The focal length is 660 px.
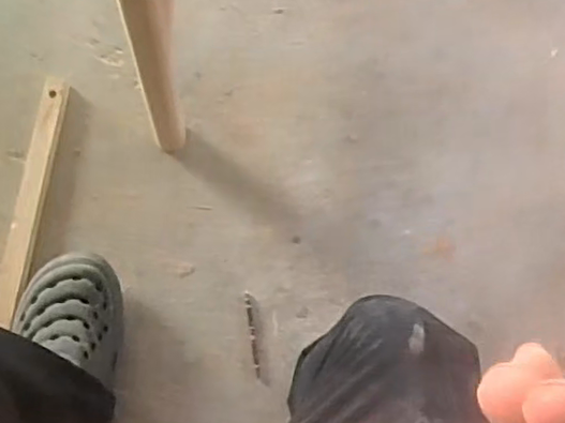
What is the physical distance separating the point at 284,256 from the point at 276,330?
8.4 cm

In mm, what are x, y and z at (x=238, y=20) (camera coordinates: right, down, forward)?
(-55, -239, 815)

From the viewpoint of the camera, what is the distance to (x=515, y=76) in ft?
2.589

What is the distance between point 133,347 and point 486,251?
16.46 inches

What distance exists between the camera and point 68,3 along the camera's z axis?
2.696 feet

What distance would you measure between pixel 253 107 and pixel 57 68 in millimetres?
243

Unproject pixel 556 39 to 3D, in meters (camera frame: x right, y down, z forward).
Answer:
(0.340, -0.214, 0.808)

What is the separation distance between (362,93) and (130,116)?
0.284 metres

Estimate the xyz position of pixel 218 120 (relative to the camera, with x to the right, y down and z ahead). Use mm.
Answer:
(-78, -111, 795)

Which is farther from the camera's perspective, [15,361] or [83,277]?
[83,277]

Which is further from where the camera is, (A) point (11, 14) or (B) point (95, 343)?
(A) point (11, 14)

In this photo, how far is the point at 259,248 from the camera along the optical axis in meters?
0.766

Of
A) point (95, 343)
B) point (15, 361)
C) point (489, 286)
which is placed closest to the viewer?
point (15, 361)

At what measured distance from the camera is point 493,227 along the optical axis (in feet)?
2.524

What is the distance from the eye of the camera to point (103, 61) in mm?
804

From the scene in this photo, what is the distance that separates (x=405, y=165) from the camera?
78.4 cm

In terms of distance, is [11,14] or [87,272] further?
[11,14]

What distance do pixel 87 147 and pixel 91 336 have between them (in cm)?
23.2

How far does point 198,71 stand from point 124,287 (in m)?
0.276

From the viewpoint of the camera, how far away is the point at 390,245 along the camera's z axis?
2.516 ft

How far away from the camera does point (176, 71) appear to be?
2.611 ft

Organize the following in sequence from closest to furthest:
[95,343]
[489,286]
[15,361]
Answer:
[15,361], [95,343], [489,286]

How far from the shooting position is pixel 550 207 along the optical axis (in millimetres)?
775
